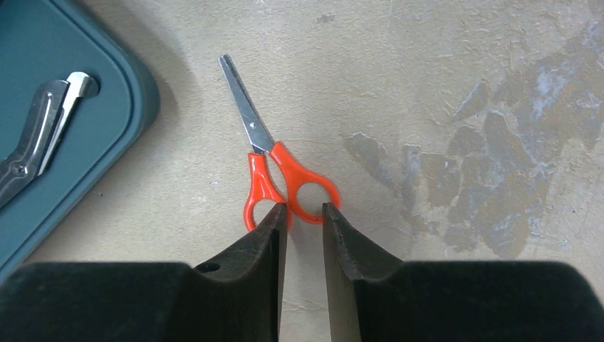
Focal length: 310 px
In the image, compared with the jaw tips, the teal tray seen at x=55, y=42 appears higher.
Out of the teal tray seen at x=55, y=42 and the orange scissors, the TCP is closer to the orange scissors.
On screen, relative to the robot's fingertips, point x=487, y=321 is lower.
